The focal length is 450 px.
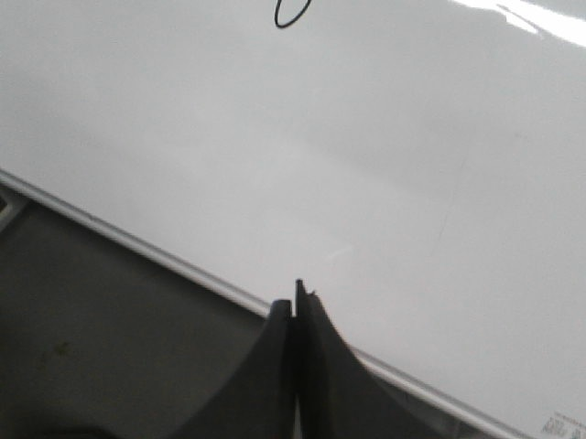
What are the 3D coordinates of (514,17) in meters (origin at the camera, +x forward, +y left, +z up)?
(0.309, -0.152, 0.130)

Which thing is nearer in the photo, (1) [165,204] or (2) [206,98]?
(2) [206,98]

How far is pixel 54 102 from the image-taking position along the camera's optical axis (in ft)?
1.575

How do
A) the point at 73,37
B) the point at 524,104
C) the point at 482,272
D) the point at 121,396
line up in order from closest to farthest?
the point at 524,104
the point at 482,272
the point at 73,37
the point at 121,396

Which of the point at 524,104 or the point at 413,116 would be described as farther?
the point at 413,116

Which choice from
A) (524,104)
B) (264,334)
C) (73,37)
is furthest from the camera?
(73,37)

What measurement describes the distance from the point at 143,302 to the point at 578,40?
115.0 cm

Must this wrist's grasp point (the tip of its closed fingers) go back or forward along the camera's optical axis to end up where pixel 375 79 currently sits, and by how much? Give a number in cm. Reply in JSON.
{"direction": "forward", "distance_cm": 23.9}

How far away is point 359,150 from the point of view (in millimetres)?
382

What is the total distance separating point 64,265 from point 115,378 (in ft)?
1.187

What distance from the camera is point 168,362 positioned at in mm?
1142

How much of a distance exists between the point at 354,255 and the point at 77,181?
1.047 ft

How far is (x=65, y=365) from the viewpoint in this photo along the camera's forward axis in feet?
3.711

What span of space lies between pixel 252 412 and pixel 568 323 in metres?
0.398

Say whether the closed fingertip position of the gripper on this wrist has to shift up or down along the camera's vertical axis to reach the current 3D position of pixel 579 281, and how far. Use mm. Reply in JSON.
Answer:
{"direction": "down", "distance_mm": 26}

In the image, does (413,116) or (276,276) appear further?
(276,276)

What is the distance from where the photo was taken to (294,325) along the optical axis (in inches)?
3.85

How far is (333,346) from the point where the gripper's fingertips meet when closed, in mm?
30

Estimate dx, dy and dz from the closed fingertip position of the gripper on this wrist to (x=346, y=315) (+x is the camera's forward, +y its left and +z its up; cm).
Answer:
(33.5, -5.3, -7.4)

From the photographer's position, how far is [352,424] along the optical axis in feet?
0.207

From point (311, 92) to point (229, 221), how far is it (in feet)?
0.517

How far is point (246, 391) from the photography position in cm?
7.3

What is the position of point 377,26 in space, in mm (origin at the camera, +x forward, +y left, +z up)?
(340, -66, 137)

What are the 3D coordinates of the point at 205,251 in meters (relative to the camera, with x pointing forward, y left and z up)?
(0.481, 0.090, -0.045)

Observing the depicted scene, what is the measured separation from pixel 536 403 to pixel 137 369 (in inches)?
37.86

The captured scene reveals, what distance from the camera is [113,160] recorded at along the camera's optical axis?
1.570 feet

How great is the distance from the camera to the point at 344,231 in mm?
417
